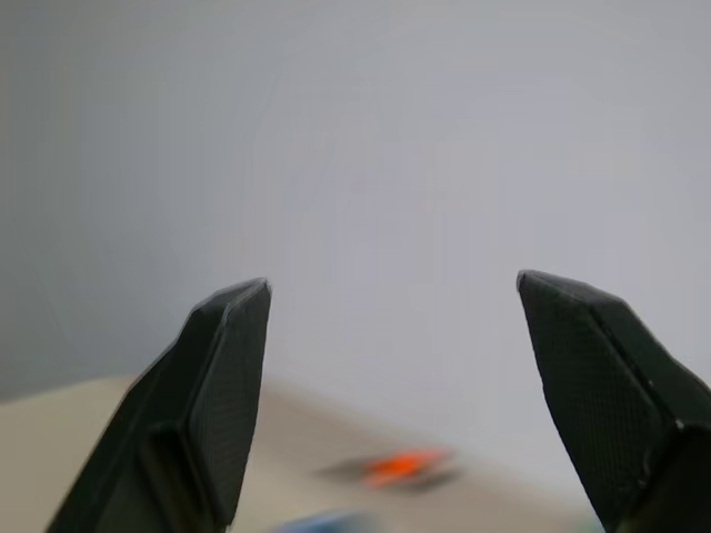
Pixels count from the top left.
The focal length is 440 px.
Question: Taking depth into account, what's the distance between the point at (542, 321) and the point at (601, 505)?
A) 1.7 centimetres
B) 3.4 centimetres
C) 0.4 centimetres
D) 0.9 centimetres
Answer: B)

Question: In this image, which is closer: the point at (524, 277) or the point at (614, 389)?
A) the point at (614, 389)
B) the point at (524, 277)
Answer: A)

Question: Tell which is farther away: the point at (542, 321) or the point at (601, 505).
A) the point at (542, 321)
B) the point at (601, 505)
Answer: A)

Question: For my depth test, please say which of the point at (120, 414) and the point at (258, 360) is the farther object.
A) the point at (258, 360)
B) the point at (120, 414)
Answer: A)

Question: Where along the depth axis is the point at (236, 458), counting from the camera?
A) 10.8 centimetres
B) 7.3 centimetres
C) 5.0 centimetres
D) 15.9 centimetres
Answer: B)

Question: Based on this photo, what's the distance between the point at (120, 414) and the point at (258, 360)?
A) 6.6 centimetres
B) 3.2 centimetres
Answer: B)

Question: what's the real distance the point at (236, 458) to the point at (614, 389)
A) 2.3 centimetres
B) 6.1 centimetres
C) 10.0 centimetres
D) 3.7 centimetres
Answer: B)

